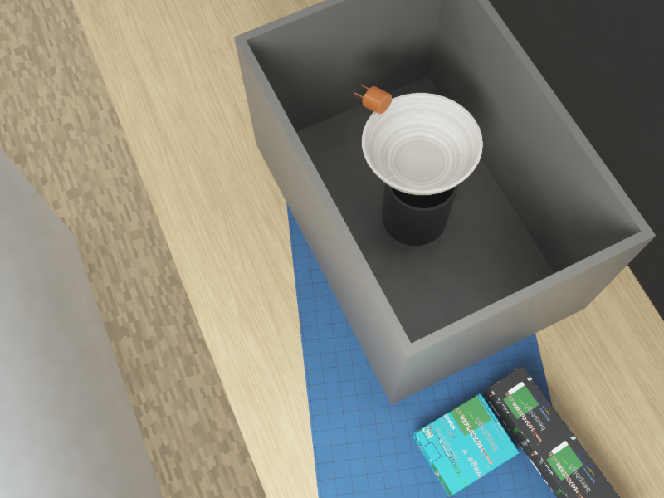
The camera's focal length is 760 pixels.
- the surface at column 541, row 44 vs the plug at column 375, row 99 nearer camera: The plug at column 375, row 99.
- nearer to lens (the bowl at column 422, row 144 / the surface at column 1, row 5): The bowl at column 422, row 144.
- the box at column 465, row 444 distance to camera: 81.4 centimeters.
- depth order the surface at column 393, row 19 vs the surface at column 544, row 51 - farther: The surface at column 544, row 51.
- farther from viewpoint the surface at column 403, row 305 vs the surface at column 344, row 270: The surface at column 403, row 305.
- spatial distance the bowl at column 422, row 144 to the surface at column 393, row 19: 14.9 centimeters.
